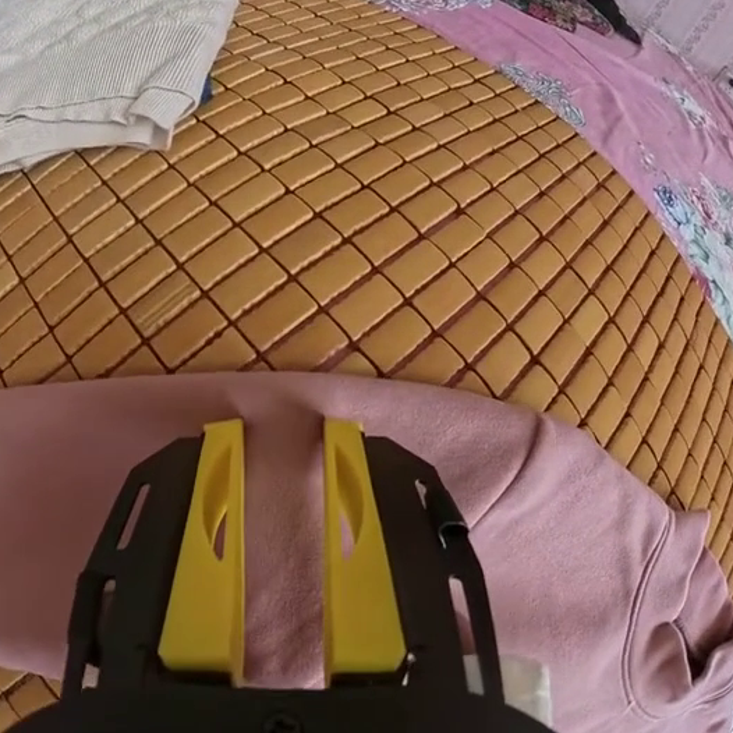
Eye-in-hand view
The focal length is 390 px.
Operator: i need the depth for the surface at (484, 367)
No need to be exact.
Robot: Somewhere near 21 cm.
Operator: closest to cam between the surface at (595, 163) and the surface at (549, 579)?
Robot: The surface at (549, 579) is closest.
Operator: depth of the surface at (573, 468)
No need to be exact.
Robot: 19 cm, roughly.
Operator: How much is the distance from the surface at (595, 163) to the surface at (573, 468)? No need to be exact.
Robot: Close to 29 cm.
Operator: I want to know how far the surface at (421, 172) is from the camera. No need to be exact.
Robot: 25 cm or so.
